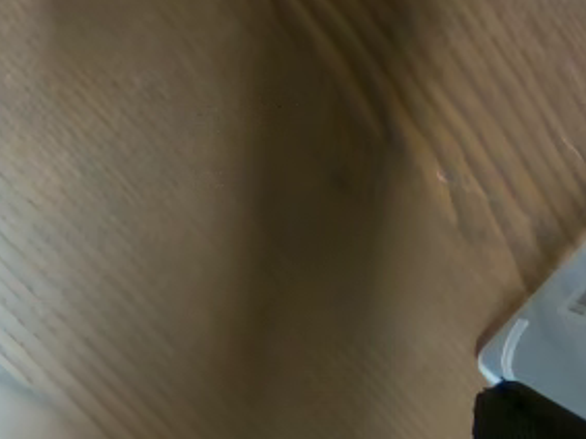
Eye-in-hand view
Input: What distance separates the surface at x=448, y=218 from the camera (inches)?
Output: That's 13.2 in.
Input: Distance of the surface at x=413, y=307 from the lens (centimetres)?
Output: Estimated at 33.9 cm.
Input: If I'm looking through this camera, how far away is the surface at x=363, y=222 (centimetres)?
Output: Close to 31.7 cm.
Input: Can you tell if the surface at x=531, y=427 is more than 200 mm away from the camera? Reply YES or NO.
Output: NO
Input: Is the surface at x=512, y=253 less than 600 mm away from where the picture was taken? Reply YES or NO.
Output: YES
